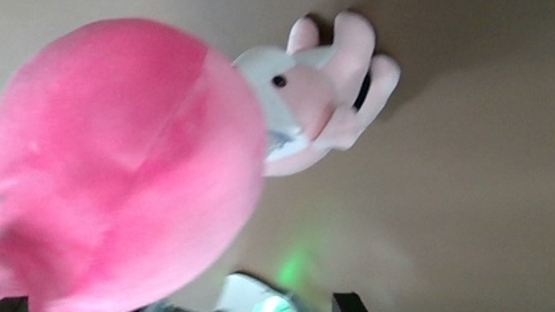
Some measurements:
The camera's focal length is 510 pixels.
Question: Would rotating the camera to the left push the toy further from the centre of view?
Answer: no

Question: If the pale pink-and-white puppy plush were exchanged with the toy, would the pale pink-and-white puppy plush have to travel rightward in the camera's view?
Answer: no

